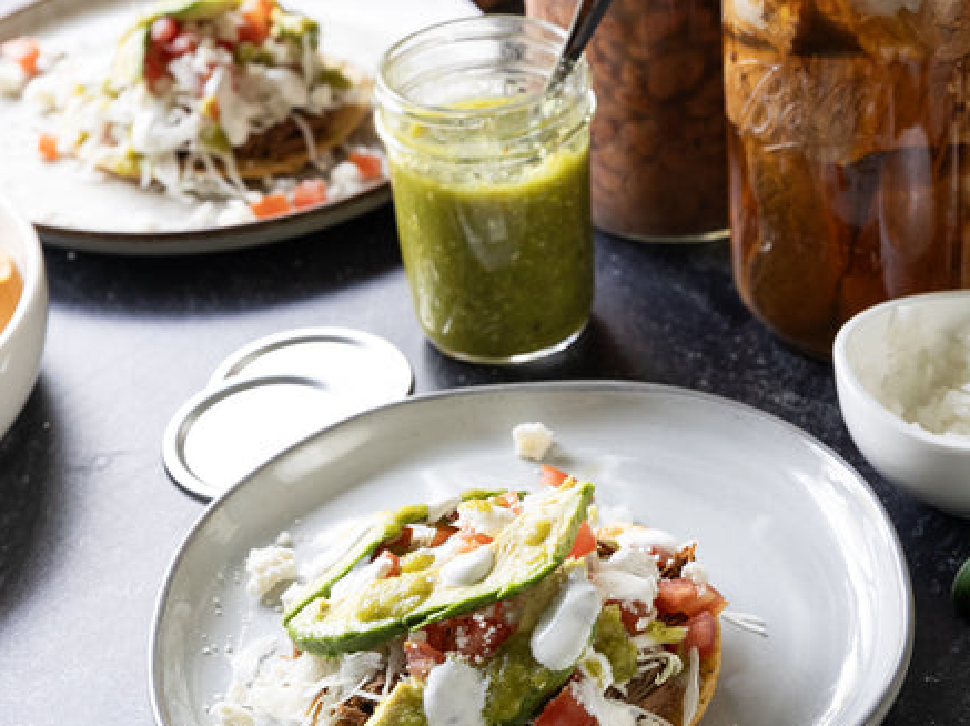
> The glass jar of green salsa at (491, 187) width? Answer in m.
About 0.060 meters.
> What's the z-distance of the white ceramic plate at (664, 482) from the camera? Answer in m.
0.789 meters from the camera.
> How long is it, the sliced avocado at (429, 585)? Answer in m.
0.081 meters.
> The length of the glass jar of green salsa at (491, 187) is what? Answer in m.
It comes to about 0.105 meters.
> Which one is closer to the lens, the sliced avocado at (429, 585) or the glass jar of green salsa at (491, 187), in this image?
The sliced avocado, by the look of it.
